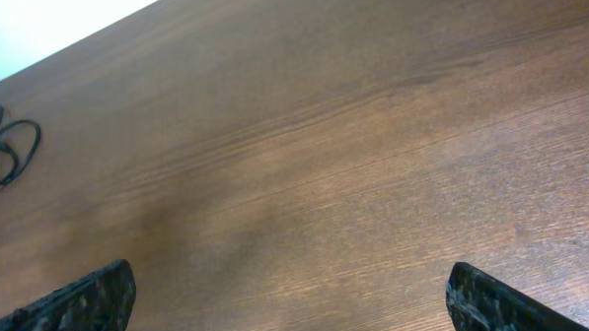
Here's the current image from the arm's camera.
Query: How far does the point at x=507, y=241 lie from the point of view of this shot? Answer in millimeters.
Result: 271 mm.
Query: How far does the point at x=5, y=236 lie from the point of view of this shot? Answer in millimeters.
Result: 485 mm.
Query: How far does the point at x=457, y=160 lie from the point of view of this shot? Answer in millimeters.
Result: 313 mm.
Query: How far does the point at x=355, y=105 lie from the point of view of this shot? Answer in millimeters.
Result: 378 mm.
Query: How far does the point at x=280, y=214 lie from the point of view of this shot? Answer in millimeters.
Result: 350 mm.
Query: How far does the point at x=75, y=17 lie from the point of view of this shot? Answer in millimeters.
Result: 631 mm.
